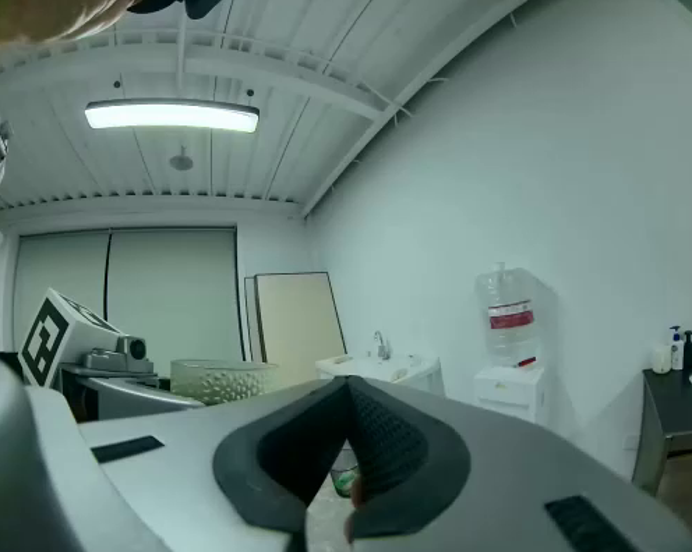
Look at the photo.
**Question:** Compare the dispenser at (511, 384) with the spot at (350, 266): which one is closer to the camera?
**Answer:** the dispenser at (511, 384)

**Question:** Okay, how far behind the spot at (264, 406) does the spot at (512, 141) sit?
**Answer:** 76.7 centimetres

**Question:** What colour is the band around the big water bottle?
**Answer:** The band around the water bottle is red.

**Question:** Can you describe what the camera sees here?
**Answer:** The view looks past a grey gripper with dark fingertips into a white-walled room with a ribbed ceiling and a long light. A sink with a tap and a large clear water bottle on a white stand are along the right-hand wall, and flat panels lean near covered windows at the back. On the left are a white cube with a black pattern and a clear, bumpy-textured container.

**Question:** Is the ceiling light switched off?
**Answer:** No, it's on.

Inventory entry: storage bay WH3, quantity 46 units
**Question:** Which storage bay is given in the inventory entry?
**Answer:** The storage bay given is WH3.

